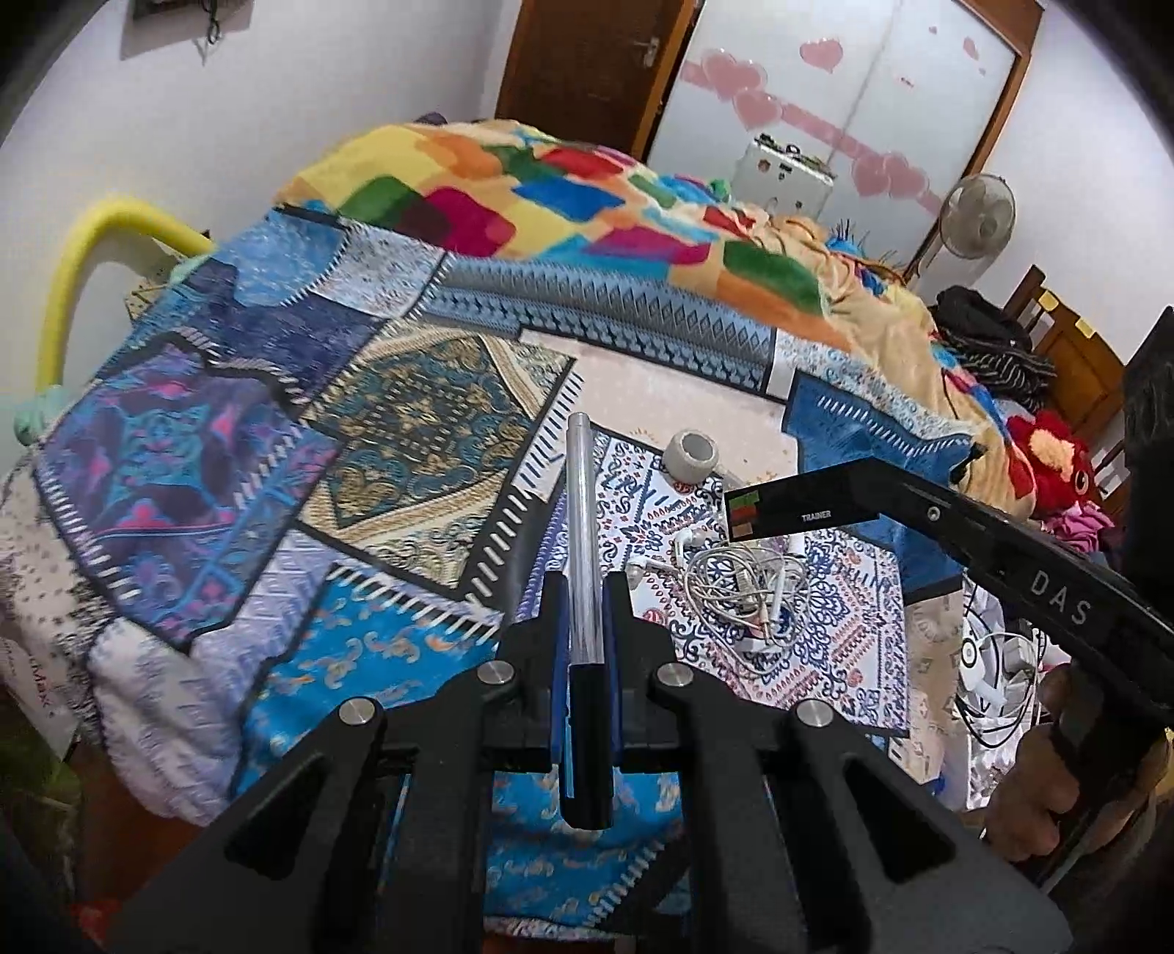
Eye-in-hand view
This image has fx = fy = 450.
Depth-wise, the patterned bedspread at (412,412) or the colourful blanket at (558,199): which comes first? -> It's the patterned bedspread.
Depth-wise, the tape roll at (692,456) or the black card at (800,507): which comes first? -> It's the black card.
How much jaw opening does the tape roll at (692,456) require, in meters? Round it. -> Maybe 0.04 m.
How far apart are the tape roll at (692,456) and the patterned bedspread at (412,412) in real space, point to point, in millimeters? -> My estimate is 213 mm.
